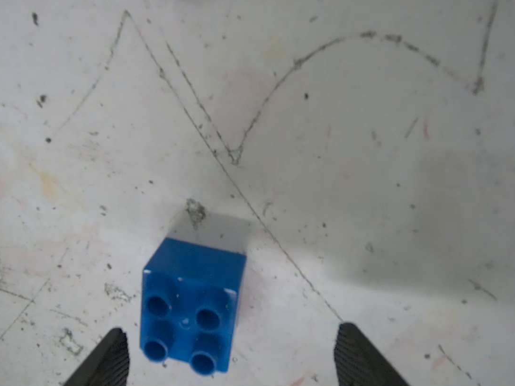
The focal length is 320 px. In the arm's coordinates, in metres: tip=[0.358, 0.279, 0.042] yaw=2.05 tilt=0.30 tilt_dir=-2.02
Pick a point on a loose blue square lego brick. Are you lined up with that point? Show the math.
Loose blue square lego brick: at (191, 313)
Going straight down, the gripper lands at: (234, 329)
Error right in the image ≈ -0.014 m
Error up in the image ≈ 0.005 m
Image right, in the arm's axes = (cos(yaw), sin(yaw)) = (cos(2.05), sin(2.05)) = (-0.461, 0.887)
Image up, in the arm's axes = (-sin(yaw), cos(yaw)) = (-0.887, -0.461)
Move = error right · image right + error up · image up = -0.014 · (-0.461, 0.887) + 0.005 · (-0.887, -0.461) = (0.002, -0.015) m
Goal = tip + move = (0.358, 0.279) + (0.002, -0.015) = (0.360, 0.264) m
Distance to move = √(0.002² + (-0.015)²) = 0.015 m
Lined up (within 0.02 m)? 0.015 < 0.02, so yes
